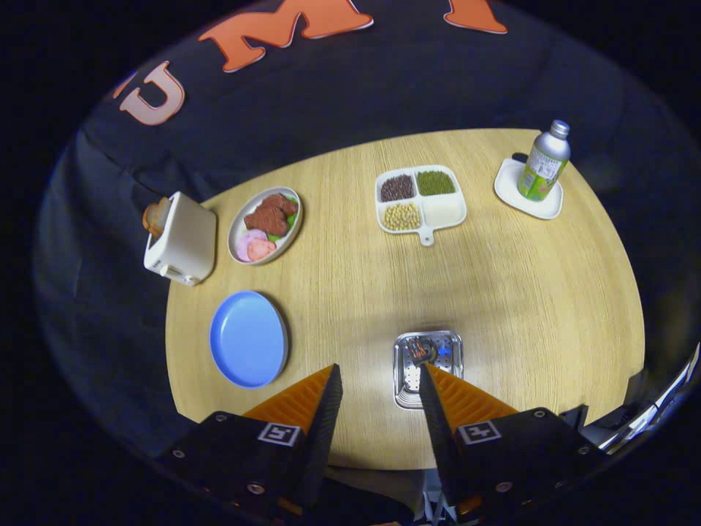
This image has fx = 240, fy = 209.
**Question:** Looking at this photo, what's the depth of the metal bottle near column 545, row 162?
**Answer:** 223 millimeters.

**Question:** Say the depth of the round blue plate near column 248, row 338.
**Answer:** 409 millimeters.

**Question:** What's the as-the-crow-flies distance from the metal bottle near column 545, row 162 to the white coaster near column 545, row 209?
**Answer:** 127 millimeters.

**Question:** Please report the distance between the lens and the white coaster near column 545, row 209.
**Answer:** 310 millimeters.

**Question:** Along the viewing direction, how far away is the white toaster near column 181, row 239?
**Answer:** 439 millimeters.

**Question:** The round light wooden table near column 528, row 307 further away than pixel column 232, row 213?
**Answer:** Nope.

**Question:** pixel column 326, row 380 or pixel column 499, row 246 nearer to camera
**Answer:** Pixel column 326, row 380.

**Question:** Measure the round light wooden table near column 528, row 307 to the round blue plate near column 248, row 338, straight line.
**Answer:** 484 millimeters.

